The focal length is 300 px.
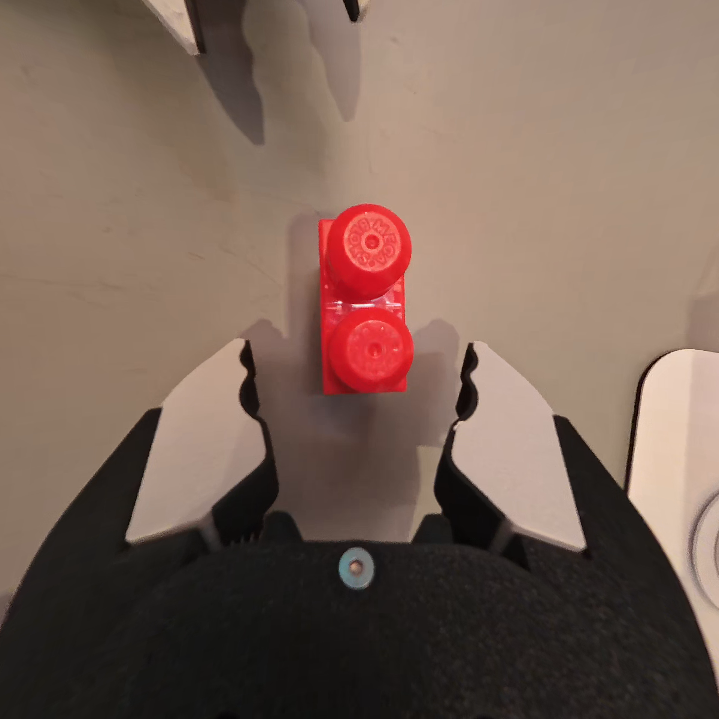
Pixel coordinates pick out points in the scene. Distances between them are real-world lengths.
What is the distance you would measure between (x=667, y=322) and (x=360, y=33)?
24.3cm

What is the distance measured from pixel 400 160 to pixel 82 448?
227 mm

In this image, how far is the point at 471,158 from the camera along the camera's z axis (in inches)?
6.73

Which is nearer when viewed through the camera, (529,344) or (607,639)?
(607,639)

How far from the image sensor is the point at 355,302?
10.7 cm

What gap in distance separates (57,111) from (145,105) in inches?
1.67

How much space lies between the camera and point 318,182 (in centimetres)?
16.4

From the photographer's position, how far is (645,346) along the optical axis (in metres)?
0.182

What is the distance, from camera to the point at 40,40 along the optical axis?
150mm

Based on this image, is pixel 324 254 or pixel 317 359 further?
pixel 317 359

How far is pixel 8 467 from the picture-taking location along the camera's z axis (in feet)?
0.498

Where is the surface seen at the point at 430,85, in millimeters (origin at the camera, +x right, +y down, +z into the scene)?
(39, -153, 168)

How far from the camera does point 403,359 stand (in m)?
0.092

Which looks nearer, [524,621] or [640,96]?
[524,621]

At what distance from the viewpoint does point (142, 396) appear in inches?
6.19

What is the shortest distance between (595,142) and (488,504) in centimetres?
22.5

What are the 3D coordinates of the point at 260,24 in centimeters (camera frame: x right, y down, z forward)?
(-5.2, -17.7, 16.0)
